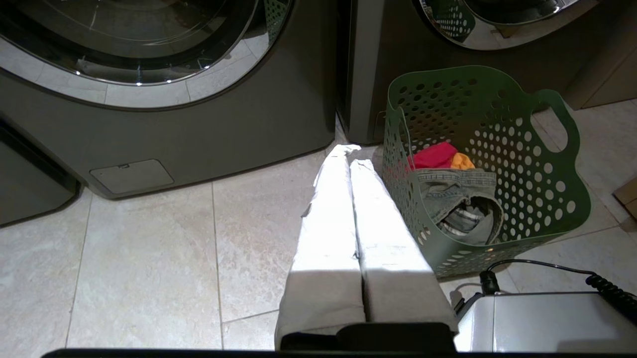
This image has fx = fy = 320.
1. What's the depth of the point at (351, 82) in this frame in mm? Just the number.
771
2. What's the distance from my viewpoint to the point at (518, 235) in mm? Just the number.
659
3. What depth does the camera see the point at (31, 298) at in mm? Just the number.
743
4. Out of the point at (332, 133) and the point at (150, 54), which is closer in?
point at (150, 54)
5. Can you tell how far the point at (467, 283) is from the camera in mm? Just the number.
734
